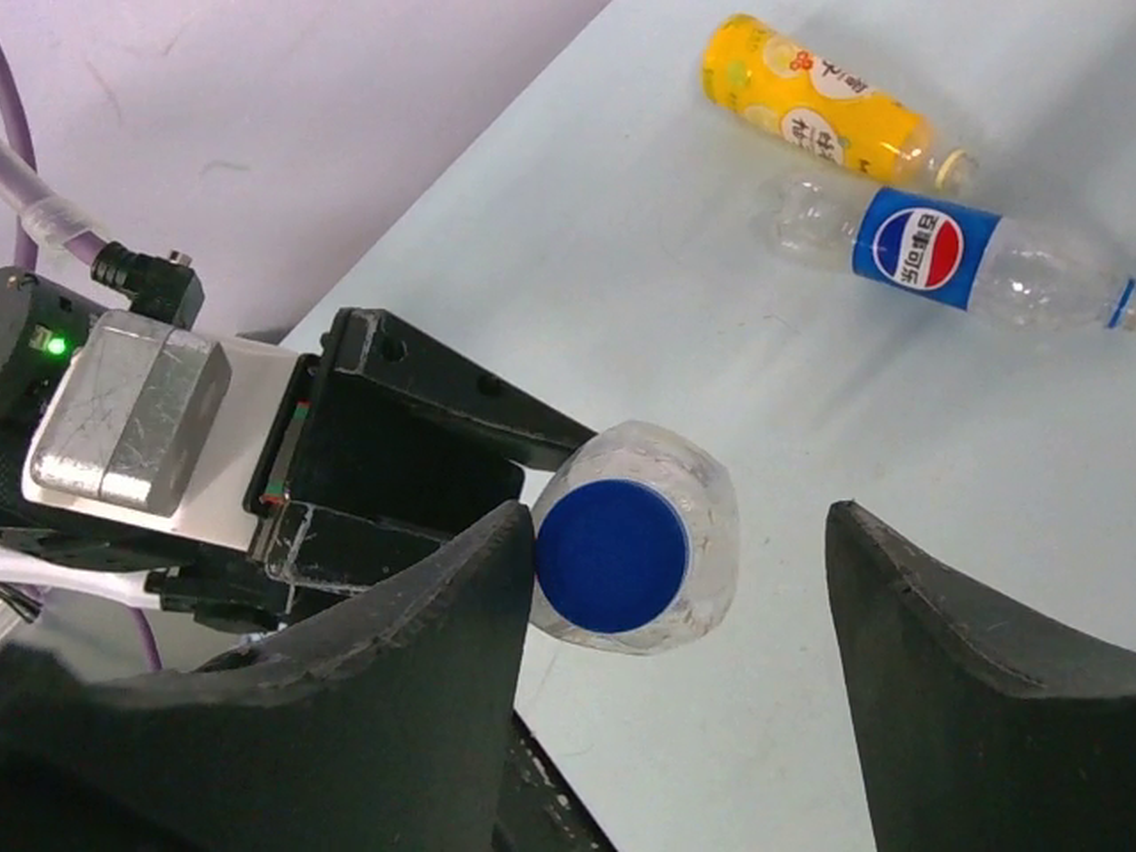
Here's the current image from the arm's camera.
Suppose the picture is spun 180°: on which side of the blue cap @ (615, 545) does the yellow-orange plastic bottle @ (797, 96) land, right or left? left
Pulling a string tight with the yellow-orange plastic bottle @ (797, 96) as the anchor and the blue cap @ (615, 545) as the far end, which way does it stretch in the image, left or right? left
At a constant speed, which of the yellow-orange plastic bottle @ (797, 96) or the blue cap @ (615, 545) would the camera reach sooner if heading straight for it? the blue cap
